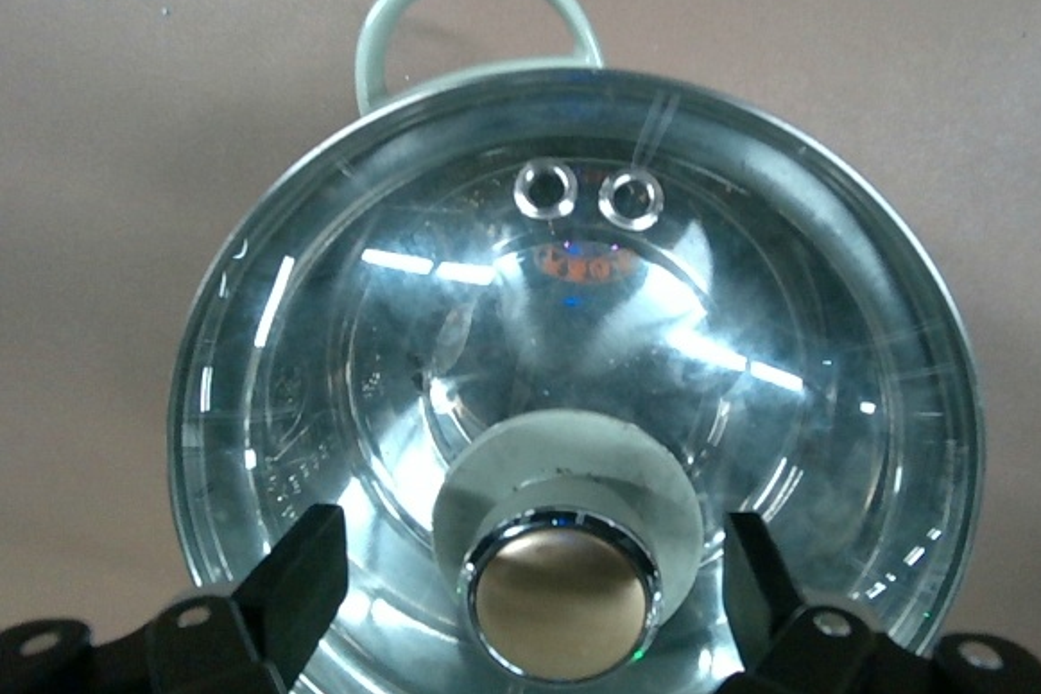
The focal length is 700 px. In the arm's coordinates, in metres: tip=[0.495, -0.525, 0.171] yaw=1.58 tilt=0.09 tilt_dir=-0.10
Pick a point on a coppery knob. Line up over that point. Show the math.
Coppery knob: at (559, 605)
Where the gripper would land: (535, 552)
Offset right in the image ≈ 0.007 m
Offset up in the image ≈ -0.002 m
Image right, in the arm's axes = (cos(yaw), sin(yaw)) = (cos(1.58), sin(1.58)) = (-0.009, 1.000)
Image up, in the arm's axes = (-sin(yaw), cos(yaw)) = (-1.000, -0.009)
Move = offset right × image right + offset up × image up = 0.007 × (-0.009, 1.000) + (-0.002) × (-1.000, -0.009) = (0.002, 0.007) m
Goal = tip + move = (0.495, -0.525) + (0.002, 0.007) = (0.497, -0.518) m
Length of the move = √(0.002² + 0.007²) = 0.007 m
Lined up before moving (within 0.02 m)? 0.007 < 0.02, so yes
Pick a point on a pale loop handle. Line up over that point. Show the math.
Pale loop handle: at (475, 4)
Where the gripper would land: (535, 552)
Offset right in the image ≈ -0.034 m
Offset up in the image ≈ 0.160 m
Image right, in the arm's axes = (cos(yaw), sin(yaw)) = (cos(1.58), sin(1.58)) = (-0.009, 1.000)
Image up, in the arm's axes = (-sin(yaw), cos(yaw)) = (-1.000, -0.009)
Move = offset right × image right + offset up × image up = -0.034 × (-0.009, 1.000) + 0.160 × (-1.000, -0.009) = (-0.160, -0.035) m
Goal = tip + move = (0.495, -0.525) + (-0.160, -0.035) = (0.335, -0.560) m
Length of the move = √((-0.160)² + (-0.035)²) = 0.164 m
Lined up before moving (within 0.02 m)? 0.164 ≥ 0.02, so no
